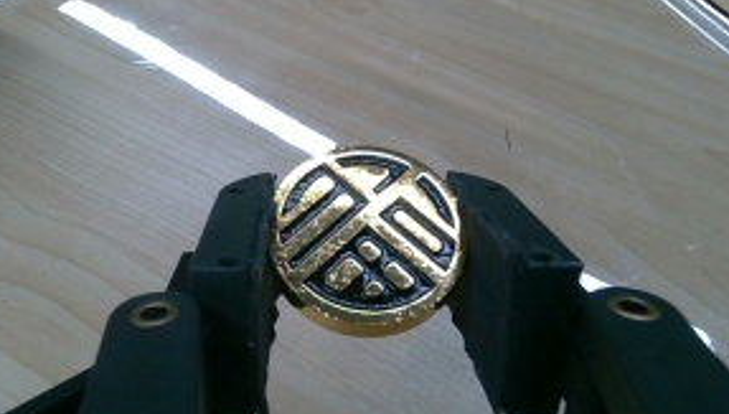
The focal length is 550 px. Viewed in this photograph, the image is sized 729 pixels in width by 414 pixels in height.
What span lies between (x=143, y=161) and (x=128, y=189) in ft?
0.045

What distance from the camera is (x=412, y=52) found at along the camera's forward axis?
248 millimetres

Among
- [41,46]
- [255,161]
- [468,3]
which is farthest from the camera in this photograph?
[468,3]

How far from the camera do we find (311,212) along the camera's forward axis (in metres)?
0.089

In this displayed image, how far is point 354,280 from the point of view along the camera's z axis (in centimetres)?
8.4

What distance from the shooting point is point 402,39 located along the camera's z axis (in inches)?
9.98

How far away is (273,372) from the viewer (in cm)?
16.2

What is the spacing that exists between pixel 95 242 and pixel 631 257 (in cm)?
18.2

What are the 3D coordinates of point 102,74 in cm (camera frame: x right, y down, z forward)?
(-11.5, -5.8, 22.9)

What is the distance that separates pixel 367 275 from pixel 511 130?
0.158 m

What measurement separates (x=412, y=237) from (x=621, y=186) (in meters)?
0.153

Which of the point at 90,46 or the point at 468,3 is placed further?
the point at 468,3

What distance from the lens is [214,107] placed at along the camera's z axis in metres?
0.221

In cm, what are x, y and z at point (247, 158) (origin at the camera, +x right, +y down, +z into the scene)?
(-4.5, -1.8, 20.7)

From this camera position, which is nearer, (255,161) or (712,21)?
(255,161)

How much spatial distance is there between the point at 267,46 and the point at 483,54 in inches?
3.84

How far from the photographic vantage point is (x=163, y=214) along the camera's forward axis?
0.624 ft

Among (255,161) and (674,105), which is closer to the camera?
(255,161)

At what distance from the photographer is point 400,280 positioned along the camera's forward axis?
0.275ft

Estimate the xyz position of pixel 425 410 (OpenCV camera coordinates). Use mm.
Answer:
(17, 57, 160)

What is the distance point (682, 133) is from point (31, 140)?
0.259 m

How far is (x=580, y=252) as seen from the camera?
19.5 centimetres

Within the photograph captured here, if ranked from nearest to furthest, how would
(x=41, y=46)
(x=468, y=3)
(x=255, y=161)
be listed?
(x=255, y=161), (x=41, y=46), (x=468, y=3)
